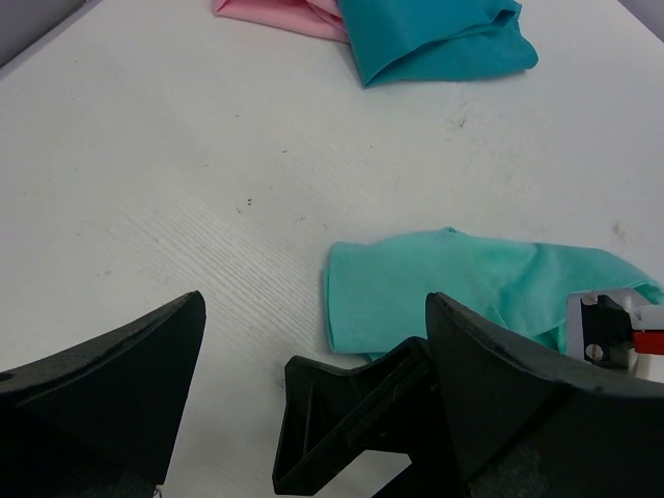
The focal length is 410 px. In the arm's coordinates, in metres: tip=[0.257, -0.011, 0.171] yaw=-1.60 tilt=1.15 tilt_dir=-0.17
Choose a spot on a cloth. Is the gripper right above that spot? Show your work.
Cloth: at (458, 40)
Spot straight below the gripper: (264, 326)
Gap right in the picture ≈ 0.154 m
Gap up in the picture ≈ 0.251 m
Picture right, in the arm's axes = (cos(yaw), sin(yaw)) = (cos(-1.60), sin(-1.60)) = (-0.029, -1.000)
Picture up, in the arm's axes = (-sin(yaw), cos(yaw)) = (1.000, -0.029)
Move = gap right · picture right + gap up · picture up = 0.154 · (-0.029, -1.000) + 0.251 · (1.000, -0.029) = (0.247, -0.161) m
Goal = tip + move = (0.257, -0.011) + (0.247, -0.161) = (0.504, -0.172) m
Distance to move = √(0.247² + (-0.161)²) = 0.295 m
Lined up (within 0.02 m)? 0.295 ≥ 0.02, so no
